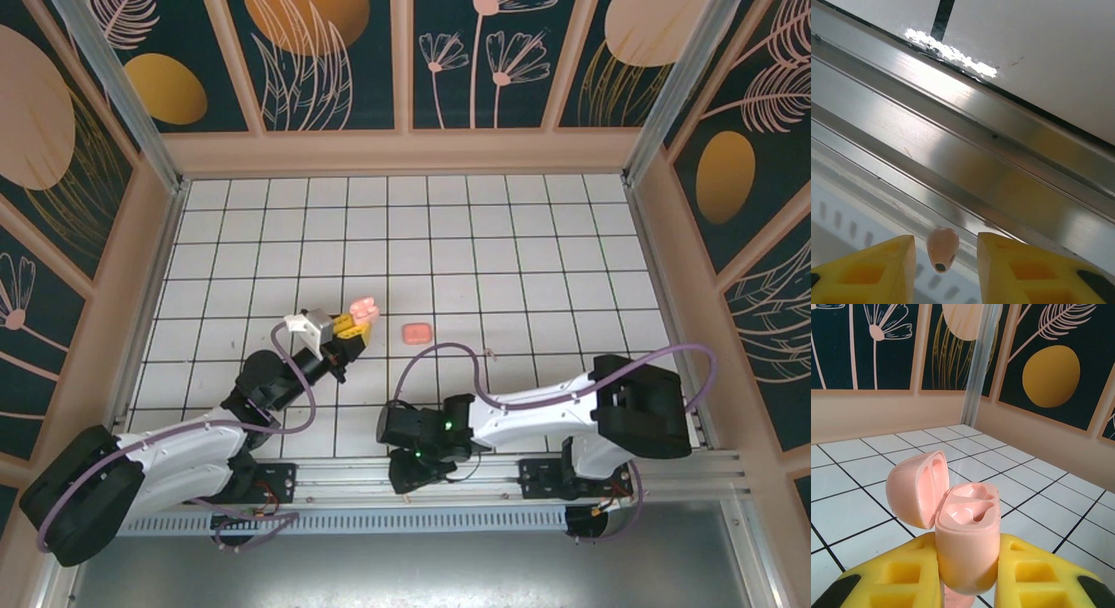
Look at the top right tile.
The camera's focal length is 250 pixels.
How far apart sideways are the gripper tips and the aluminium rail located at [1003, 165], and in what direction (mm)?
That's 19 mm to the right.
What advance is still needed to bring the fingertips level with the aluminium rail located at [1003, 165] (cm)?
Around 0.6 cm forward.
